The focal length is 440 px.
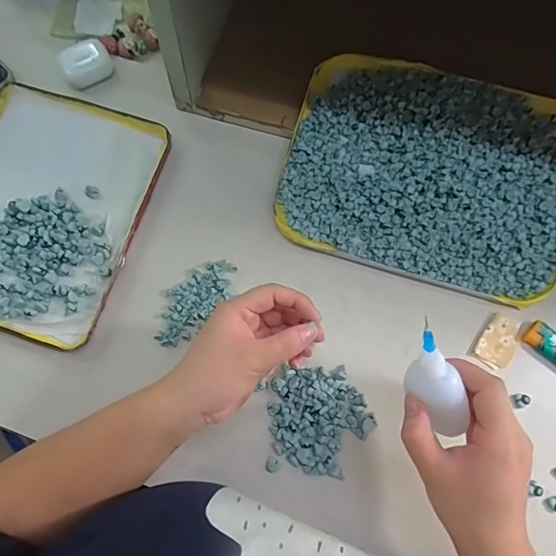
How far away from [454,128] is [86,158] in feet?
1.195

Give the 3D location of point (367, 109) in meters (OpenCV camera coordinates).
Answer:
(0.087, -0.166, 0.454)

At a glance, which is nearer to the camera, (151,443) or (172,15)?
(151,443)

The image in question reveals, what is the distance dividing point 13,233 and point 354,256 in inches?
13.24

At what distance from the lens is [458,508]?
0.907ft

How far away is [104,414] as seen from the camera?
0.322 m

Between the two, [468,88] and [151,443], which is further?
[468,88]

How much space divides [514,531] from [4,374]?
0.436m

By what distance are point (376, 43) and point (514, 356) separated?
1.773 feet

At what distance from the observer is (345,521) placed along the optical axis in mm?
364

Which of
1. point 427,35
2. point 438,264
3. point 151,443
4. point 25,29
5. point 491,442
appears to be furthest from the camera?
point 427,35

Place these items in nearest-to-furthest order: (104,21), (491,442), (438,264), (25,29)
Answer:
(491,442) < (438,264) < (104,21) < (25,29)

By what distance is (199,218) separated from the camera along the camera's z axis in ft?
1.487

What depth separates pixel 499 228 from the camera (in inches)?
16.75

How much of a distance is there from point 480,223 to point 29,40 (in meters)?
0.605

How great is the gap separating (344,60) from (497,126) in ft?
0.540

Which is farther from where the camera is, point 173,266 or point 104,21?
point 104,21

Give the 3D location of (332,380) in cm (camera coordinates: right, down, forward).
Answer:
(4.9, 9.3, 39.6)

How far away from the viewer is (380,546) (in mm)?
353

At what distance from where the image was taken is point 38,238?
0.423 m

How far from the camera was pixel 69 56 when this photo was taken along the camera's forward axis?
0.478 m

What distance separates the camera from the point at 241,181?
474mm

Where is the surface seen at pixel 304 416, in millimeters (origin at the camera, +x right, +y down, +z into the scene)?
(23, 121, 378)
